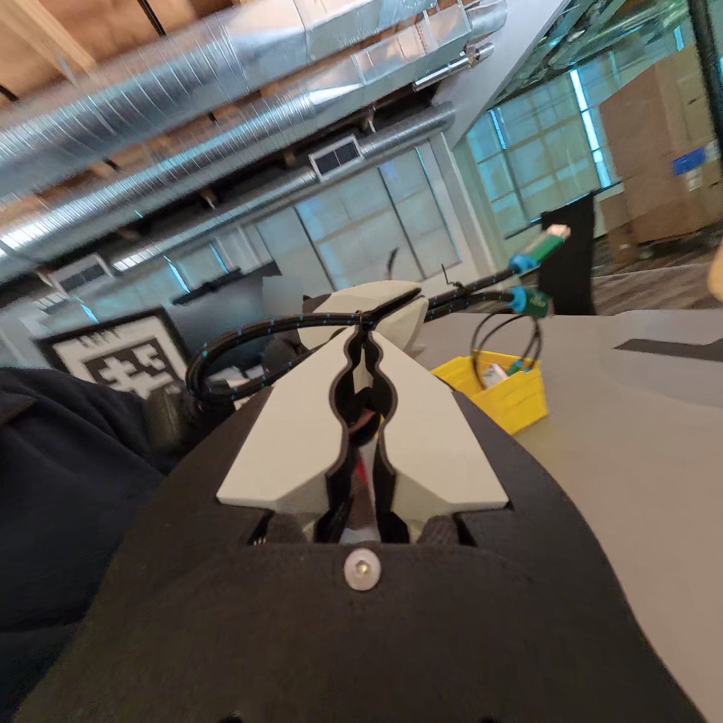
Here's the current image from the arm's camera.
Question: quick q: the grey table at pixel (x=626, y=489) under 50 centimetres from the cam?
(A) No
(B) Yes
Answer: B

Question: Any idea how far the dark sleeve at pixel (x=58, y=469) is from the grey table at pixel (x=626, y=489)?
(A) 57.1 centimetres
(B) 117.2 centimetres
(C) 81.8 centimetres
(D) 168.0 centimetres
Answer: A

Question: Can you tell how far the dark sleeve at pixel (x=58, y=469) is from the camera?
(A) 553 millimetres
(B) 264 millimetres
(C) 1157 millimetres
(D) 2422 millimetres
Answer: B

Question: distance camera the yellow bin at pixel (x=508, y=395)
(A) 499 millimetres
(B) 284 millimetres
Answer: A

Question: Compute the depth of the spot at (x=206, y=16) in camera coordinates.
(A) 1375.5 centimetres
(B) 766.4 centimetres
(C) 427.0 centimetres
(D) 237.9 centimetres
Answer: D

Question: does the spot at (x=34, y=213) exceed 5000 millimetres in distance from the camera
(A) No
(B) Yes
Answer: A

